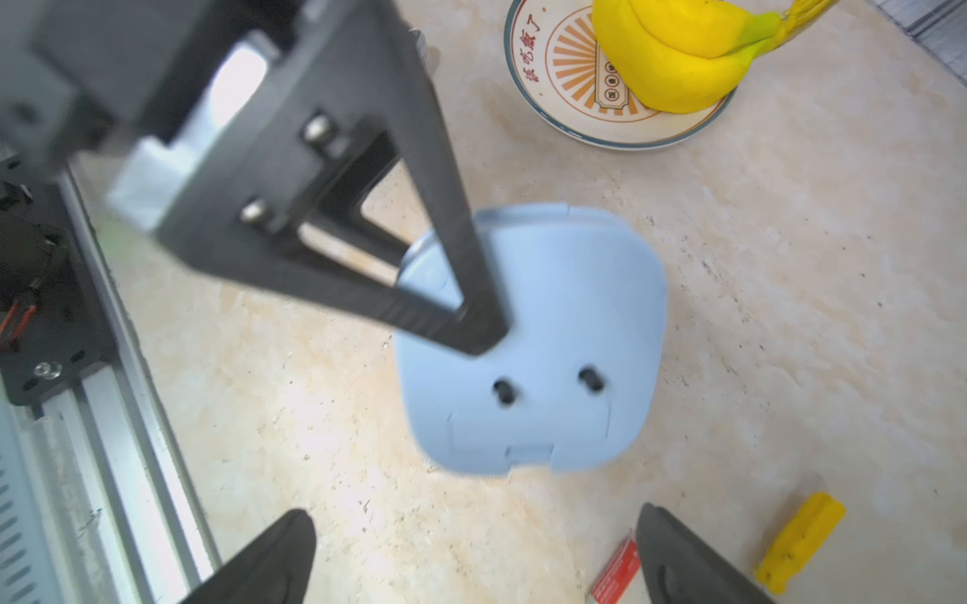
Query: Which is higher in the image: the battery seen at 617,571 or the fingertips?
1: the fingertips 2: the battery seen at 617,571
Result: 1
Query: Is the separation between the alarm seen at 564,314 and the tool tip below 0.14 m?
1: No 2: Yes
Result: 2
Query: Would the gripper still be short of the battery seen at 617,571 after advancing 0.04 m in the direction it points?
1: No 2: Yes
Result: 2
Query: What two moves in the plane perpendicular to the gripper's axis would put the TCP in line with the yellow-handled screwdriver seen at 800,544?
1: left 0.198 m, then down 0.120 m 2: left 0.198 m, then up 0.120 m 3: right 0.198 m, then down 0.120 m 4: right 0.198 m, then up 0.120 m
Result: 3
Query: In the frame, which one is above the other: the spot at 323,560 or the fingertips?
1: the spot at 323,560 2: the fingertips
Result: 2
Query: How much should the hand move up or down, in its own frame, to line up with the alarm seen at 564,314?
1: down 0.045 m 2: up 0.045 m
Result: 2
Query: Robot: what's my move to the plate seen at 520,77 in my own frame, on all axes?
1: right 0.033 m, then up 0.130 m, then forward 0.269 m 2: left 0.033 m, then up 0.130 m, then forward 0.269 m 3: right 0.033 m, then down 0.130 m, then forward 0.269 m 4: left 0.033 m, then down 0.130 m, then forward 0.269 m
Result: 1
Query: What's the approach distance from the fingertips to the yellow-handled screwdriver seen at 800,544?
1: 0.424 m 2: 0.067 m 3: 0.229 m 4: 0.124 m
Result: 2
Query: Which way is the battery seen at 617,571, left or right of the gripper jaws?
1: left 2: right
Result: 2
